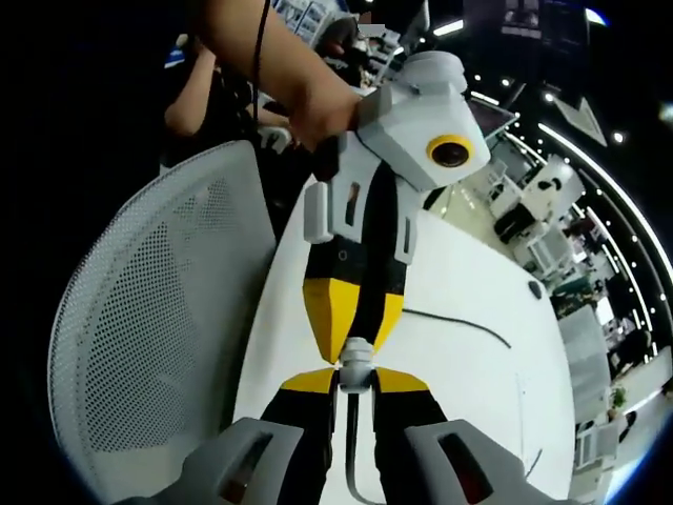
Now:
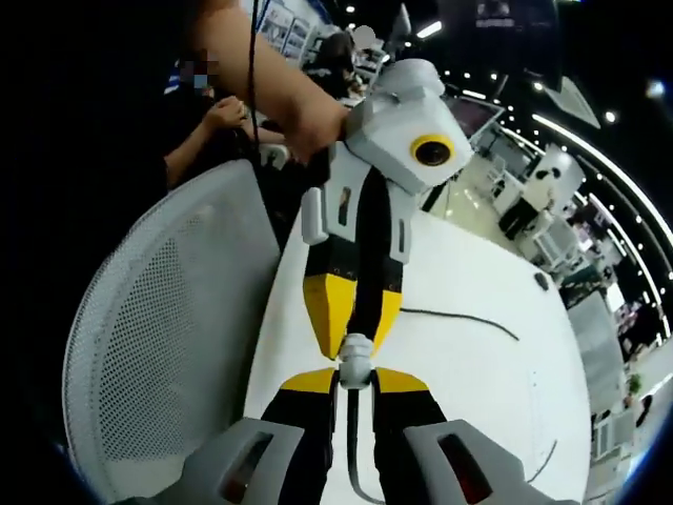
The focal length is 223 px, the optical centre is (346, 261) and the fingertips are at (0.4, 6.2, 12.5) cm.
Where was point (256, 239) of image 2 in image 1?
[252, 227]
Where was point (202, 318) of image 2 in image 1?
[194, 307]
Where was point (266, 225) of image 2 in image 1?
[263, 214]
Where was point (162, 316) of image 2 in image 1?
[153, 304]
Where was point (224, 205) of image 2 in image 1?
[221, 189]
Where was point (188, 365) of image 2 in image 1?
[178, 355]
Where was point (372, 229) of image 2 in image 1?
[379, 229]
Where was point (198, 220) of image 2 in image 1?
[193, 202]
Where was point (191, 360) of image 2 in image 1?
[182, 350]
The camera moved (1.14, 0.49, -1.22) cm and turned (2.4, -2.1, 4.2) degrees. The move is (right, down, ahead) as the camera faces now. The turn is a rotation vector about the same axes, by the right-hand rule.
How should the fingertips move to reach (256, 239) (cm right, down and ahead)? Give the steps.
In image 1: (252, 227)
Lens distortion: small
With the camera's turn undone = (252, 227) rotated by (-2.4, 2.1, -4.2) degrees = (260, 243)
Shift in x = 260 - 256 = 4 px, too small to triangulate
Depth ≈ 29.7 cm
Right of the camera ≈ -12.8 cm
Down from the camera ≈ -3.1 cm
Offset = (right, down, depth) - fingertips = (-12.8, -3.1, 29.7) - (0.4, 6.2, 12.5) = (-13.2, -9.3, 17.2) cm
Is that point where the fingertips would close? no
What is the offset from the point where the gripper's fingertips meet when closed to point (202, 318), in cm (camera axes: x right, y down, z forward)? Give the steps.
In image 1: (194, 307)
Lens distortion: too large to triangulate
Depth ≈ 20.4 cm
Right of the camera ≈ -16.0 cm
Down from the camera ≈ 6.3 cm
Offset = (right, down, depth) - fingertips = (-16.0, 6.3, 20.4) - (0.4, 6.2, 12.5) = (-16.4, 0.1, 7.9) cm
Is that point where the fingertips would close? no
